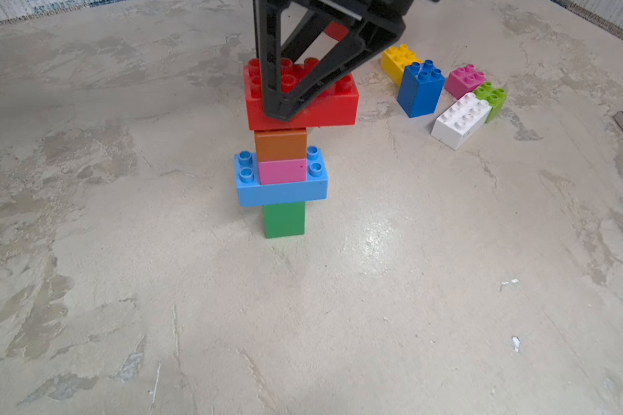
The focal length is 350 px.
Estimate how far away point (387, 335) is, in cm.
24.7
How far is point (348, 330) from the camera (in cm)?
24.6
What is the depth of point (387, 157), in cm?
34.3
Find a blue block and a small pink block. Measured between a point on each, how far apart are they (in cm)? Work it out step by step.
Blue block: pixel (422, 84), depth ~ 35.4 cm
Small pink block: pixel (278, 171), depth ~ 22.9 cm
Offset across the image ~ 16.6 cm
Depth offset = 35.4 - 22.9 = 12.5 cm
Total distance = sqrt(offset across the image**2 + depth offset**2) = sqrt(16.6**2 + 12.5**2) = 20.8 cm
